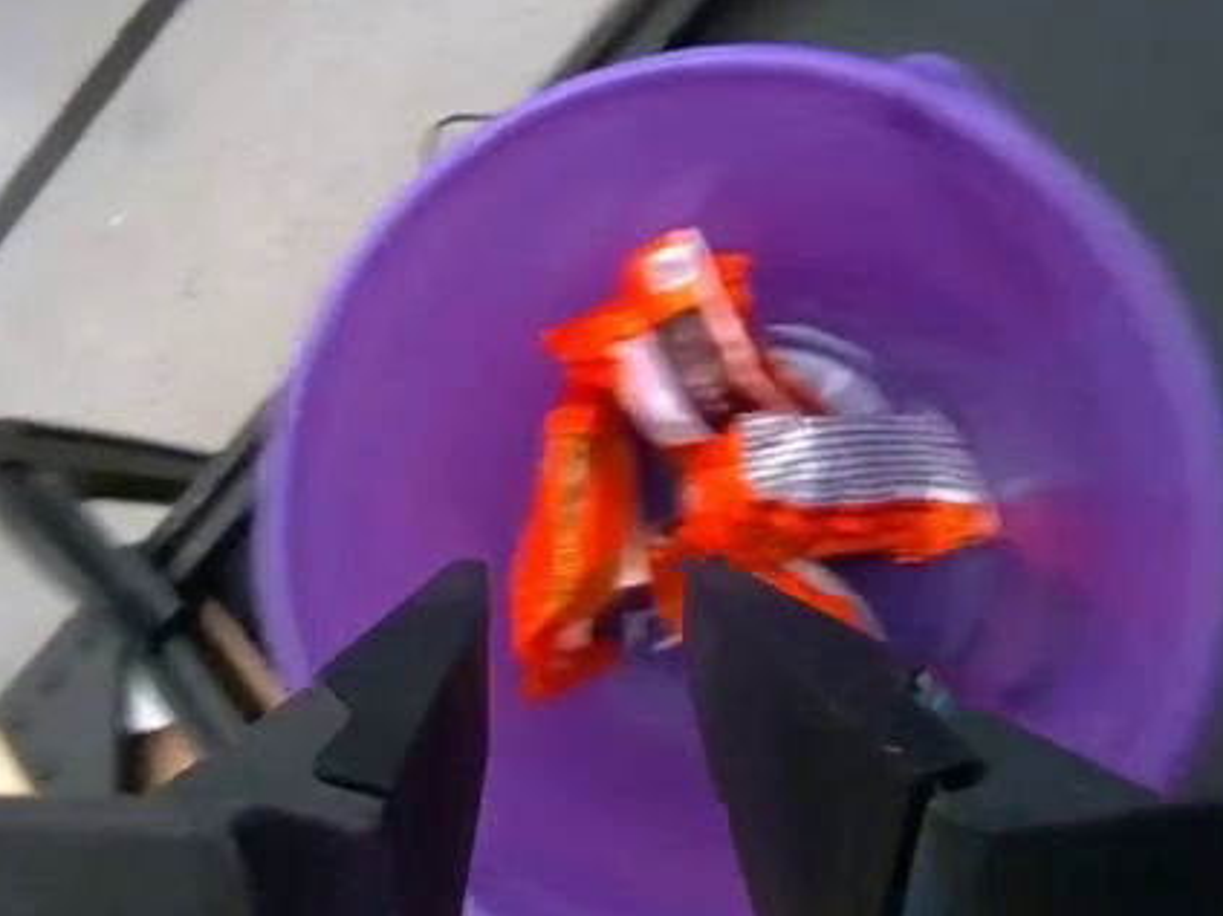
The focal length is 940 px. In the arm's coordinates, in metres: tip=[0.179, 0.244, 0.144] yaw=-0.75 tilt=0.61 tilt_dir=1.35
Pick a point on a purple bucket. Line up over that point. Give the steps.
Purple bucket: pixel (943, 247)
Spot straight below the gripper: (732, 614)
Error right in the image ≈ 0.049 m
Error up in the image ≈ 0.065 m
Image right, in the arm's axes = (cos(yaw), sin(yaw)) = (cos(-0.75), sin(-0.75)) = (0.732, -0.682)
Image up, in the arm's axes = (-sin(yaw), cos(yaw)) = (0.682, 0.732)
Move = error right × image right + error up × image up = 0.049 × (0.732, -0.682) + 0.065 × (0.682, 0.732) = (0.080, 0.014) m
Target = tip + move = (0.179, 0.244) + (0.080, 0.014) = (0.259, 0.258) m
Distance to move = √(0.080² + 0.014²) = 0.081 m
Lined up before the move (within 0.02 m)? 0.081 ≥ 0.02, so no
